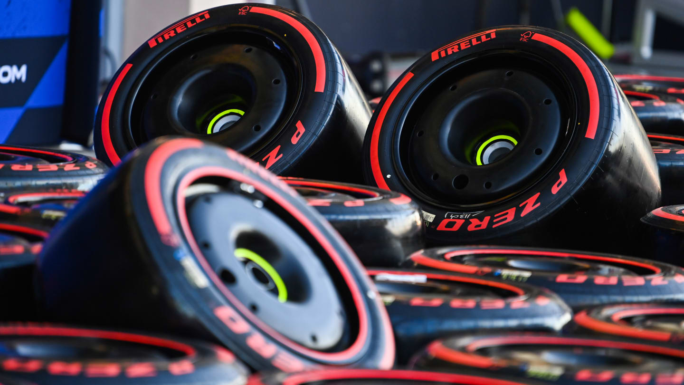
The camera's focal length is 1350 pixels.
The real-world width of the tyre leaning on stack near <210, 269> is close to 1.3 feet.
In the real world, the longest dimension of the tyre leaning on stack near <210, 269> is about 2.4 feet.
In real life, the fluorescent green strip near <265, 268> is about 0.5 feet long.
